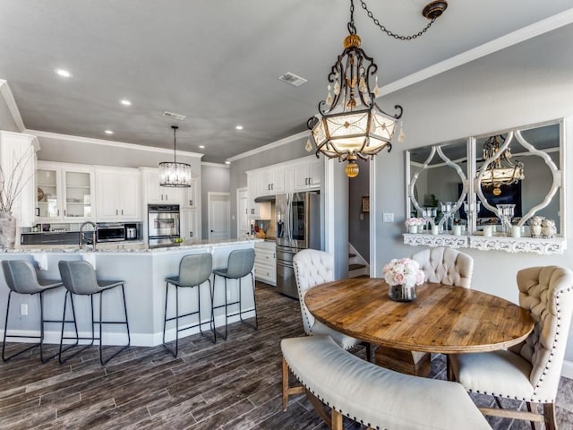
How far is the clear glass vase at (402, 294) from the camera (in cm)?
189.8
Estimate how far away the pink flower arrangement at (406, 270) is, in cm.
186.3
